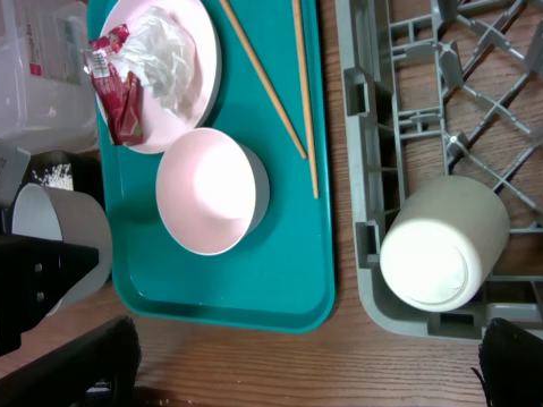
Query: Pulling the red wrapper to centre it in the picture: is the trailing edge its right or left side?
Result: Left.
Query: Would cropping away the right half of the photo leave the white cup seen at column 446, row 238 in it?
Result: No.
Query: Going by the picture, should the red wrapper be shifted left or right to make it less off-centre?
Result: Right.
